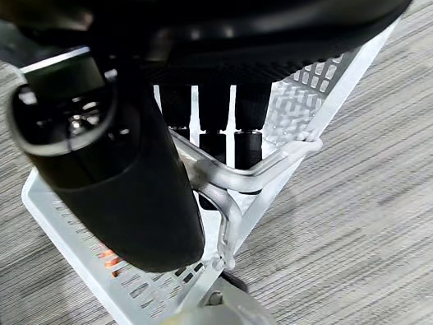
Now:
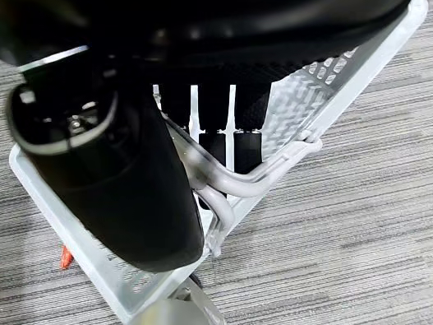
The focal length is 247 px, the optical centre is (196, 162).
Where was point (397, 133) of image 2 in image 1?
[399, 75]
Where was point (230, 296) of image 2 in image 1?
[280, 286]
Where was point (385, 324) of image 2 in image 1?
out of view
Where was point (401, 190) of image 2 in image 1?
[422, 130]
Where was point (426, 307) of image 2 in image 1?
out of view
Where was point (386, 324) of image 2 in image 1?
out of view
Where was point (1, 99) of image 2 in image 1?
[4, 157]
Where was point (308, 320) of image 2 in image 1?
[367, 288]
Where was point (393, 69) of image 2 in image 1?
hidden
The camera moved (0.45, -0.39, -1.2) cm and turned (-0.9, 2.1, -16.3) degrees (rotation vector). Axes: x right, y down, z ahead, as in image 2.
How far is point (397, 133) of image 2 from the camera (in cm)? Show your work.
Same point in image 1: (399, 75)
Lens distortion: small
Corrected for the turn = (399, 75) rotated by (0.9, -2.1, 16.3) degrees = (401, 131)
Disparity in x = 401 − 397 = 4 px, too small to triangulate
Depth by eye ≈ 66.3 cm
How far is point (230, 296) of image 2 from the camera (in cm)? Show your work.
Same point in image 1: (280, 286)
Lens distortion: small
Corrected for the turn = (280, 286) rotated by (0.9, -2.1, 16.3) degrees = (233, 297)
Disparity in x = 233 − 230 = 3 px, too small to triangulate
Depth by eye ≈ 56.5 cm
